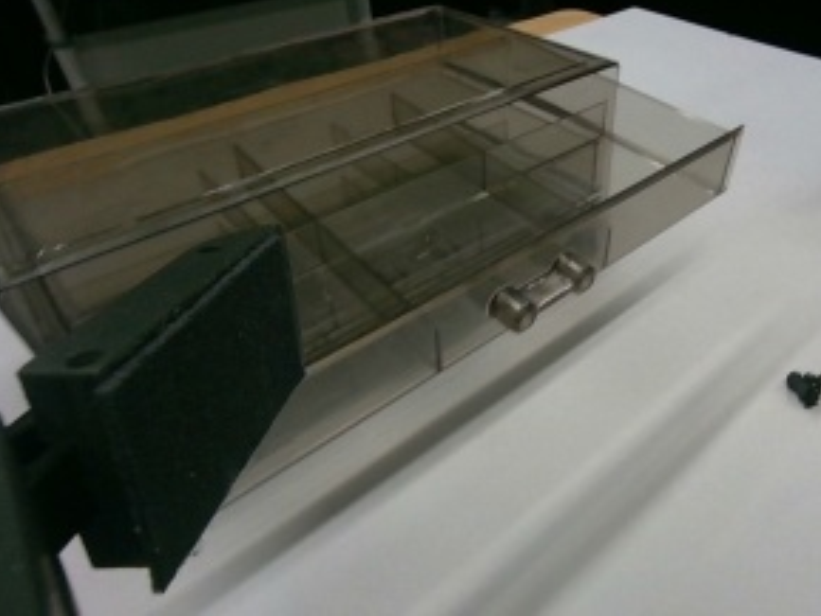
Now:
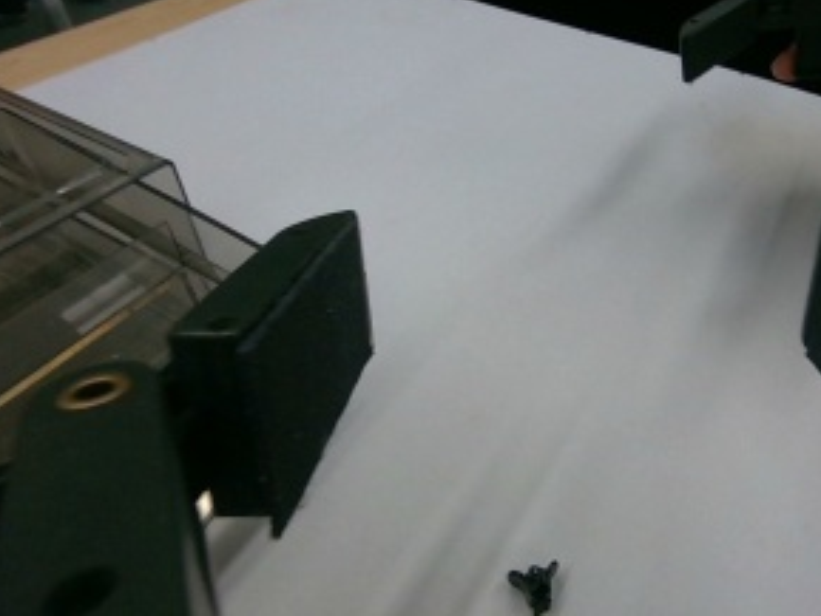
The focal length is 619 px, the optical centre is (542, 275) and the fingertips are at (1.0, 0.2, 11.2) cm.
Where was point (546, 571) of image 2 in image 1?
[818, 378]
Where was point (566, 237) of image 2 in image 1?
out of view
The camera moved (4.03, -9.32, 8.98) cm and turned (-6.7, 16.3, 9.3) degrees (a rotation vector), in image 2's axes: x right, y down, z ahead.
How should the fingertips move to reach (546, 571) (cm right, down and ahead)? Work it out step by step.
In image 1: (818, 378)
Lens distortion: small
With the camera's turn undone = (818, 378) rotated by (6.7, -16.3, -9.3) degrees = (631, 271)
Shift in y = 271 - 571 = -300 px
Pixels from centre = 271 - 275 = -4 px
Depth = (focal length * move down - pixels from centre * move ahead) / shift = (619 * (-9.32) - (-4) * 8.98) / (-300) = (-5769.08 - (-35.92)) / (-300) = -5733.16 / (-300) = 19.1 cm
Right of the camera = (x - centre x) * depth / focal length = (546 - 542) * 19.1 / 619 = 0.1 cm
Down from the camera = (y - centre y) * depth / focal length = (571 - 275) * 19.1 / 619 = 9.1 cm
From the fingertips = (right, down, depth) - fingertips = (0.1, 9.1, 19.1) - (1.0, 0.2, 11.2) = (-0.9, 8.9, 7.9) cm
Would closing now pinch that exact spot? no
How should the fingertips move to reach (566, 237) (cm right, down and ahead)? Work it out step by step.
In image 1: out of view, so can't triangulate
Depth ≈ 31.7 cm
Right of the camera = (x - centre x) * depth / focal length = (566 - 542) * 31.7 / 619 = 1.2 cm
Down from the camera = (y - centre y) * depth / focal length = (237 - 275) * 31.7 / 619 = -1.9 cm
From the fingertips = (right, down, depth) - fingertips = (1.2, -1.9, 31.7) - (1.0, 0.2, 11.2) = (0.2, -2.1, 20.5) cm
Would closing now pinch that exact spot? no
